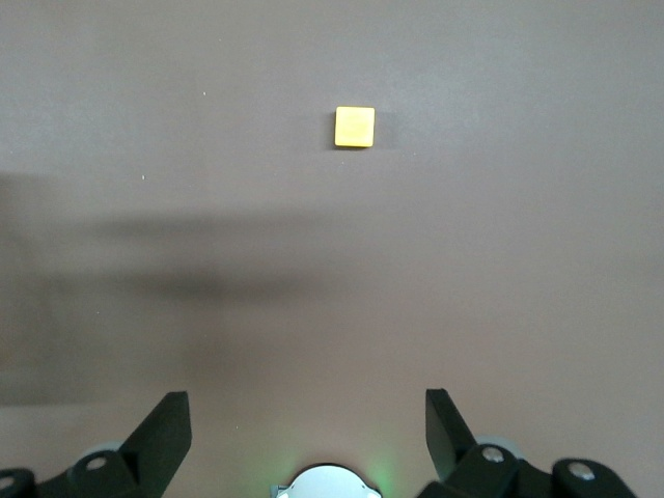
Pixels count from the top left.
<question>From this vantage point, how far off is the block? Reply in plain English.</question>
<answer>Its depth is about 538 millimetres.</answer>
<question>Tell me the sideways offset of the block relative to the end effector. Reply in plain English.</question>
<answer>Something like 42 millimetres right.</answer>
